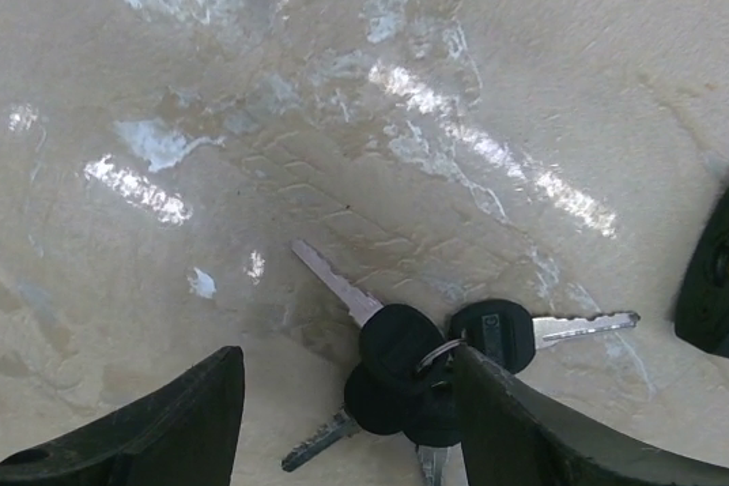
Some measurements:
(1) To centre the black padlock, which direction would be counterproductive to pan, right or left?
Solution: left
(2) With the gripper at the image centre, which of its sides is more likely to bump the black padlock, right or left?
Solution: right
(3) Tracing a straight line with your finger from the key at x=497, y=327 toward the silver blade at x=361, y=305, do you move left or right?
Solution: left
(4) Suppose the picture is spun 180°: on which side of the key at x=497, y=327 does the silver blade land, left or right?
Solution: right
